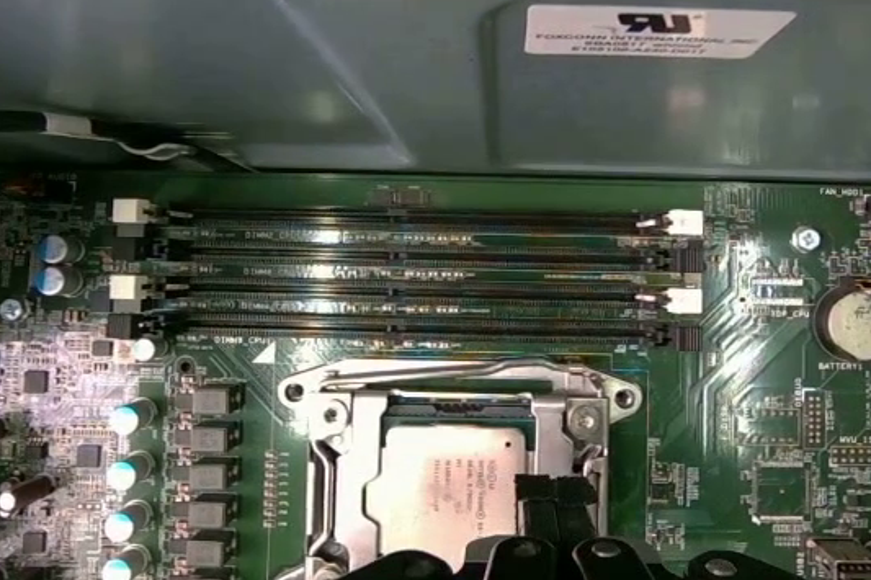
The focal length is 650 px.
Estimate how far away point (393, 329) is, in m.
0.18
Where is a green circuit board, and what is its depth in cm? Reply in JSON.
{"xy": [772, 441], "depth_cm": 18.4}
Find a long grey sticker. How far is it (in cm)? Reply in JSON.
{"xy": [594, 31], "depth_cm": 7.8}
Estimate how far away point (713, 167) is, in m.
0.17
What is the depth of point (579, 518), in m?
0.13
